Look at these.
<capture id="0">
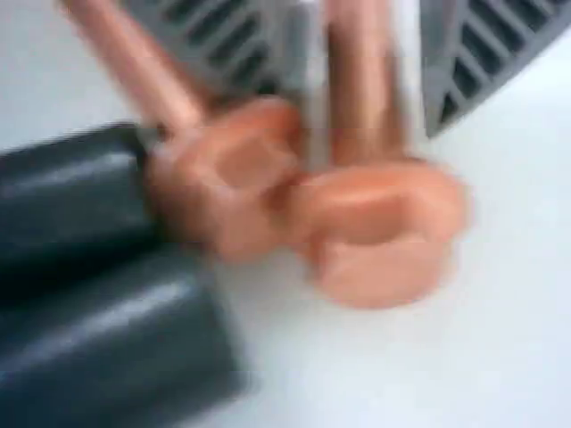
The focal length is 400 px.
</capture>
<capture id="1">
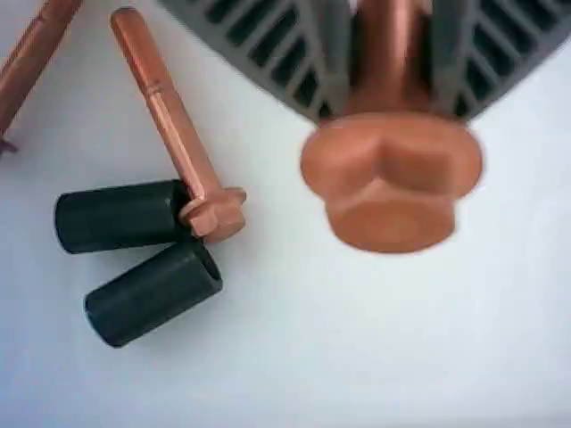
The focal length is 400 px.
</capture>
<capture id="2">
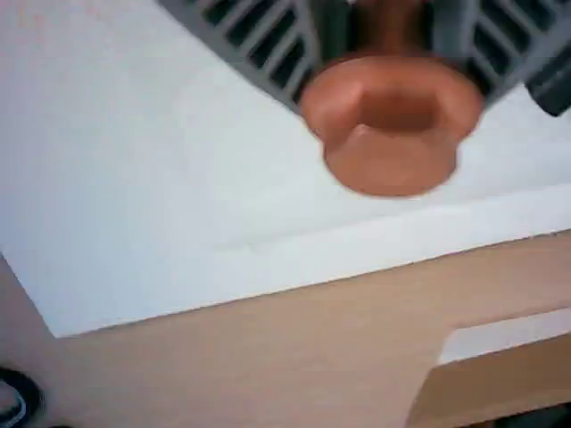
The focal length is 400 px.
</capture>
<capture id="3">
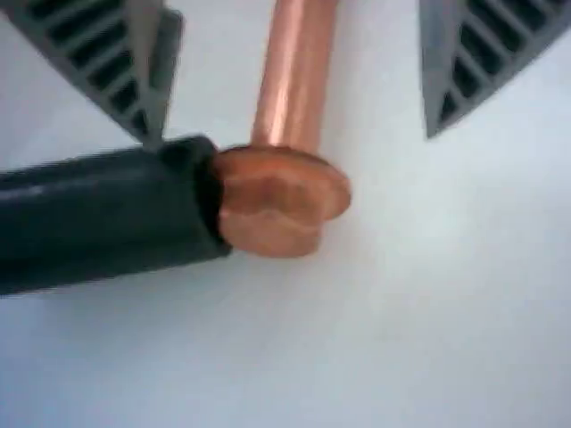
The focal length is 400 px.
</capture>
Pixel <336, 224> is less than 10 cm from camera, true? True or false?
false

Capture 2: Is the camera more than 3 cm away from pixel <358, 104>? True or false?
true

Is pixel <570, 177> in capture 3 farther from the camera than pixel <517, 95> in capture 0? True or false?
true

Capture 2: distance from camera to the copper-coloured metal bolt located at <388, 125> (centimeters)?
6.6 cm

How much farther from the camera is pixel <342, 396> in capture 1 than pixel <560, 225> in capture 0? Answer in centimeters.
14.1 cm

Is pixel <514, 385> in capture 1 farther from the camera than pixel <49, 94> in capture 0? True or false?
true

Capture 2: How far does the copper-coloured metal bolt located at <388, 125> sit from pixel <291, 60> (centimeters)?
2.2 cm

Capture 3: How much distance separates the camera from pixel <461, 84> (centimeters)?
8.5 cm

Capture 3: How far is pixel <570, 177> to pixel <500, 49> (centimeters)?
9.1 cm

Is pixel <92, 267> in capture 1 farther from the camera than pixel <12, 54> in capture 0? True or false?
true

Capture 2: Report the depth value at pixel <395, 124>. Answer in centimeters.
6.6 cm

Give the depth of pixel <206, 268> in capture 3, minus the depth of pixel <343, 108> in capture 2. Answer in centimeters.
9.0 cm

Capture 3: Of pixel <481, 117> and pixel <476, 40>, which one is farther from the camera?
pixel <481, 117>

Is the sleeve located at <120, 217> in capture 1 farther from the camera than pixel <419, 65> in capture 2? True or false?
true

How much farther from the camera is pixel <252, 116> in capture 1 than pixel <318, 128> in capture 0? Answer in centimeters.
14.0 cm

